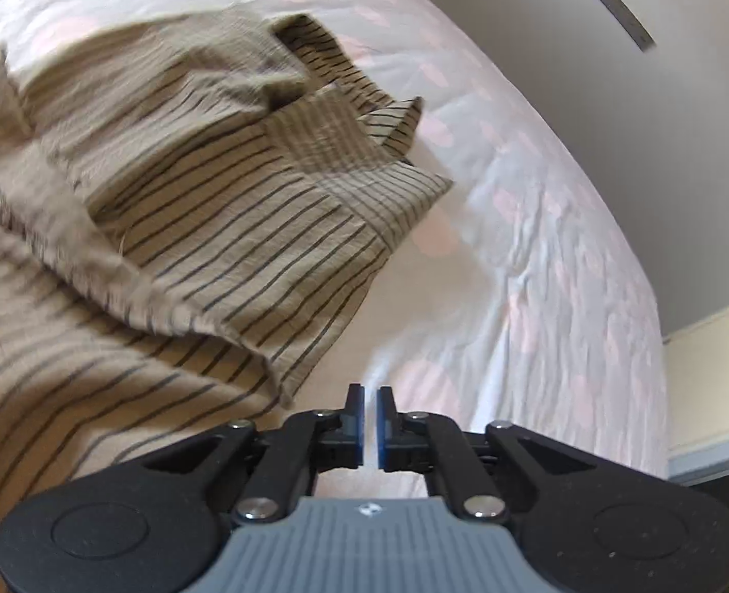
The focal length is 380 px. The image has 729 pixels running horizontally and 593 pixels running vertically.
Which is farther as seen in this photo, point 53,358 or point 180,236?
point 180,236

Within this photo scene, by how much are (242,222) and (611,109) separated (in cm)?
172.6

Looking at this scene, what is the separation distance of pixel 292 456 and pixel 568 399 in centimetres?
40.5

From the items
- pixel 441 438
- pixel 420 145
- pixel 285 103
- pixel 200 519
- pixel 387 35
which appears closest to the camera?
pixel 200 519

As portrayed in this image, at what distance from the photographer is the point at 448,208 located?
389 mm

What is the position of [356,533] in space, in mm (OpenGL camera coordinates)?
(-1, -36, -50)

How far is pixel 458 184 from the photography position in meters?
0.42

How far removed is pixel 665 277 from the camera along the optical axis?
1536 mm

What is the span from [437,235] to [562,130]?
5.007 ft

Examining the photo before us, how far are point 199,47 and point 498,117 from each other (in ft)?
1.76

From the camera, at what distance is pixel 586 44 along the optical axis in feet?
3.79

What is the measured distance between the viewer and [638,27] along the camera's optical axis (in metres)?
0.98

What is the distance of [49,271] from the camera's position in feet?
0.44

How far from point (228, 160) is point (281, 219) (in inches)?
2.28

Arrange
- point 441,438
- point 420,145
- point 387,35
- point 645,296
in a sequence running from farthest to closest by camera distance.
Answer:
point 645,296 > point 387,35 > point 420,145 > point 441,438

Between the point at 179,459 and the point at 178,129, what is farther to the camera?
the point at 178,129

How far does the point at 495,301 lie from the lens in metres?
0.37

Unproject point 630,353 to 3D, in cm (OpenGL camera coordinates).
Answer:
(47.1, -9.9, -55.8)

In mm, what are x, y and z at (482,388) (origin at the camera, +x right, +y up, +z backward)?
(101, -78, -311)

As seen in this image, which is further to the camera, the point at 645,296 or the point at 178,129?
the point at 645,296

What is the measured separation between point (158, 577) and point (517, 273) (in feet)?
1.44

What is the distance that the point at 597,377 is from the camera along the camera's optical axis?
0.44 metres

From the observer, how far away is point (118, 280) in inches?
6.21
